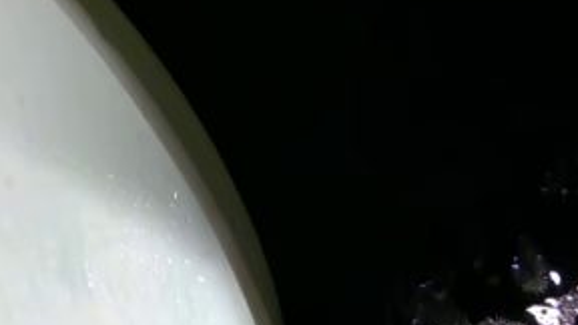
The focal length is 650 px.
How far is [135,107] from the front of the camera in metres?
0.08

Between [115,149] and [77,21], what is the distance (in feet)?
0.06

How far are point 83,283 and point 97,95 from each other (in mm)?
31

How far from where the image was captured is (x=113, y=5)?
7.9 cm

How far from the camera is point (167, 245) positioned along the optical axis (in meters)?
0.09

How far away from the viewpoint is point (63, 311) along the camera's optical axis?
10.2 cm

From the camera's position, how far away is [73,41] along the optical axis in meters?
0.08

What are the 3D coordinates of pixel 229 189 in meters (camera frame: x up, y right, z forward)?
(-0.004, -0.008, 0.085)

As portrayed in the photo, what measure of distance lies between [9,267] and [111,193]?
26 millimetres

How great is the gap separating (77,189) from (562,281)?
6.6cm

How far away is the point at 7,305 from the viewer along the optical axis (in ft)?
0.35

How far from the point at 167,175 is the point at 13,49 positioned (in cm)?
2.6

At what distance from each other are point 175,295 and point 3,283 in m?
0.03

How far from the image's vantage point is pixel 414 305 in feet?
0.29

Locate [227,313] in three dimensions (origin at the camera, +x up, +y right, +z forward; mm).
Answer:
(-22, -9, 93)

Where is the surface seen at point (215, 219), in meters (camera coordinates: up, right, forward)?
(-0.008, -0.010, 0.086)

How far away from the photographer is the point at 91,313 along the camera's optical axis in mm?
100

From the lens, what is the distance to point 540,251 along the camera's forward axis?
8.1cm

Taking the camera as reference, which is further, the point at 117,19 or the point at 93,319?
the point at 93,319
